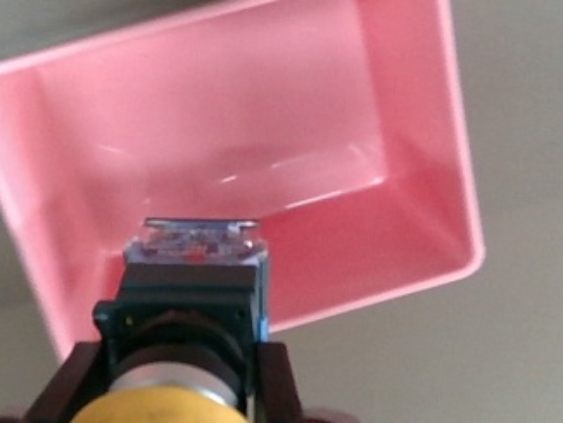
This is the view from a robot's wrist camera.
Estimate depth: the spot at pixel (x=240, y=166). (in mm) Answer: 278 millimeters
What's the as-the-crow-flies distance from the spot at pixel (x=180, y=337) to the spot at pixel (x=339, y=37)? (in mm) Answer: 160 millimeters
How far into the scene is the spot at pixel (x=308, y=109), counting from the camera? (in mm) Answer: 274 millimeters
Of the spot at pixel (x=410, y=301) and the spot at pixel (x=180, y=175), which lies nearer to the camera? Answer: The spot at pixel (x=180, y=175)
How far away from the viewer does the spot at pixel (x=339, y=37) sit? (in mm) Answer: 264 millimeters
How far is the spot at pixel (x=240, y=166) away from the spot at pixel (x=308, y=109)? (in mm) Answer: 36 millimeters
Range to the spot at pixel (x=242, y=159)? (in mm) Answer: 277 millimeters
